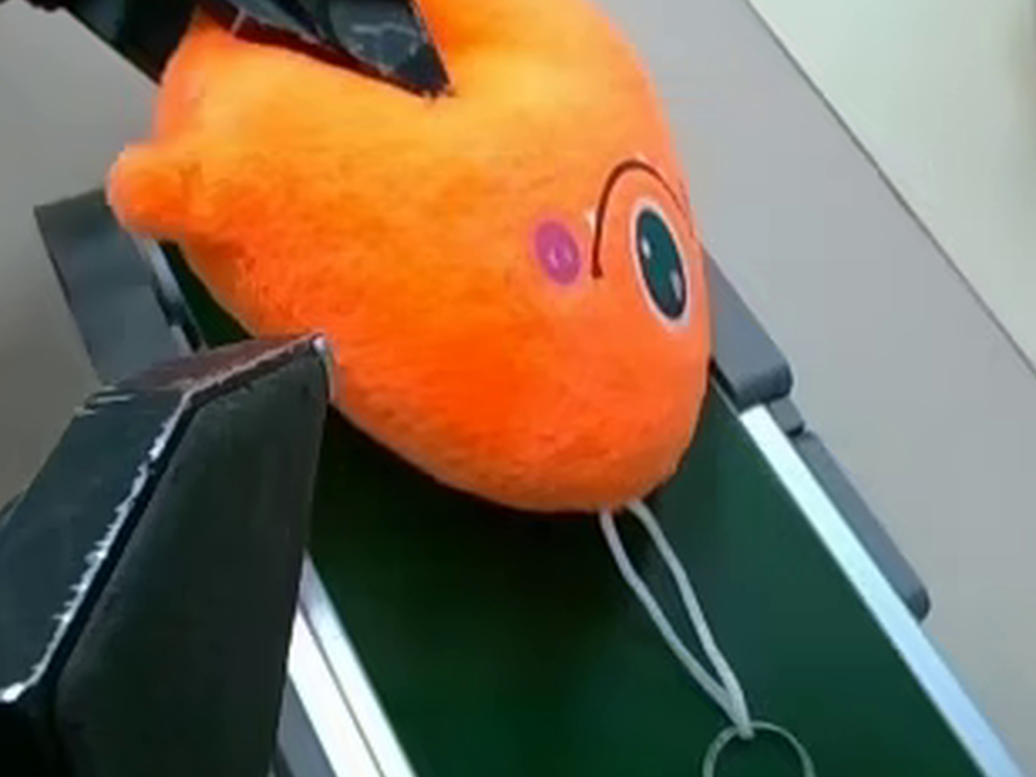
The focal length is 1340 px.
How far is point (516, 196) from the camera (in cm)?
18.8
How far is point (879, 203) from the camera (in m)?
0.366
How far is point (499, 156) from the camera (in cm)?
18.9
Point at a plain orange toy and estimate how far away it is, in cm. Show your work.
Position in the image: (486, 243)
Edges: (298, 55), (699, 403)
Span in the image = √((699 - 298)² + (403 - 55)²) = 531 px
Actual span ≈ 8.0 cm
Distance from the camera = focal length × actual span / span in the image = 1340 × 8.0 / 531 = 20.2 cm
